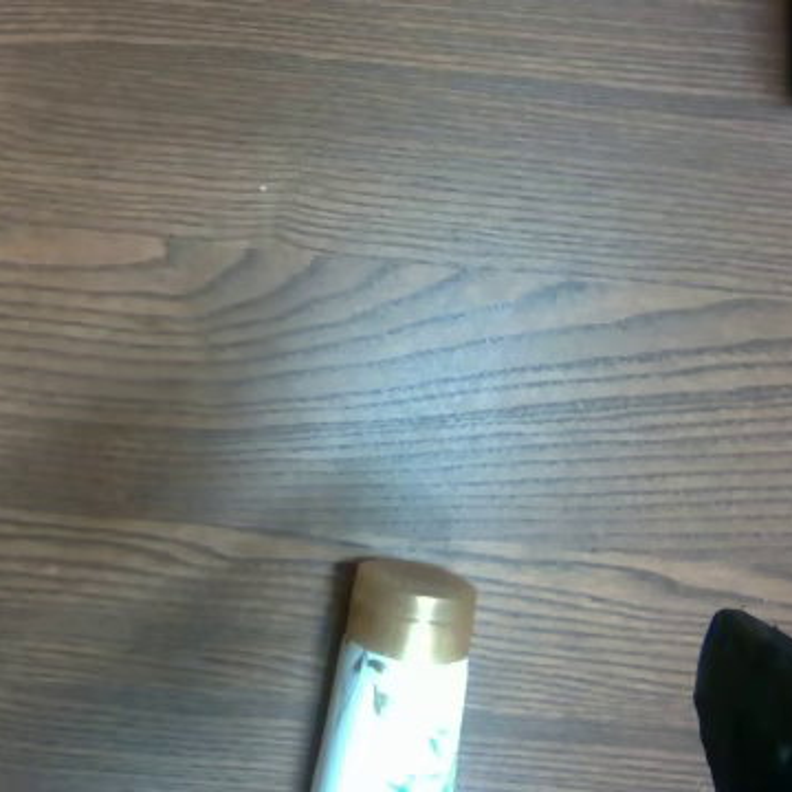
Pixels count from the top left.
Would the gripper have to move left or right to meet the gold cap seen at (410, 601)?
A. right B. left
A

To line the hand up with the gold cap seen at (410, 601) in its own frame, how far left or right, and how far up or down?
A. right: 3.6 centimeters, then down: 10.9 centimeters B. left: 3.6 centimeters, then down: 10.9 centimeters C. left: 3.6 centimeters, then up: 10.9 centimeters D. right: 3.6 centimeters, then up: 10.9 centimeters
A

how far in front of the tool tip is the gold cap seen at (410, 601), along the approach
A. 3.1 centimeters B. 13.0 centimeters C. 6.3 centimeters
B

